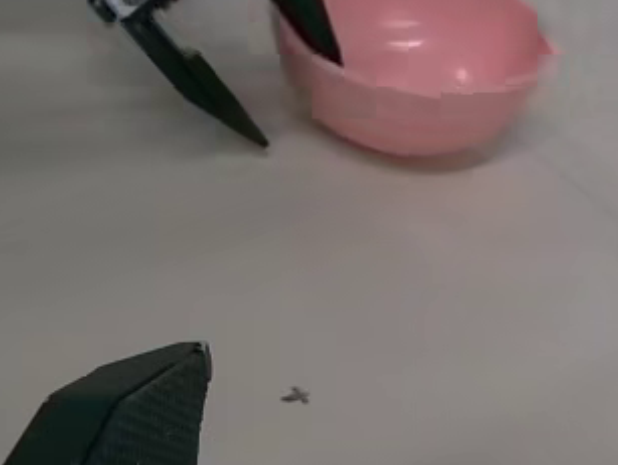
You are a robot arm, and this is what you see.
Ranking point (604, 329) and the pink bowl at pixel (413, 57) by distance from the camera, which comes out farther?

The pink bowl at pixel (413, 57)

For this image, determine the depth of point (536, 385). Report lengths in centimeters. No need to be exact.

28 centimeters

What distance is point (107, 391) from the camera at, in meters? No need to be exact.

0.08 meters

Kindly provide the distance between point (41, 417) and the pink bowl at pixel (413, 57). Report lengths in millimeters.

371 millimeters

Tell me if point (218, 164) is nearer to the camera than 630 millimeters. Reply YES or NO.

YES

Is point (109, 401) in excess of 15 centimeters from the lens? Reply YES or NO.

NO

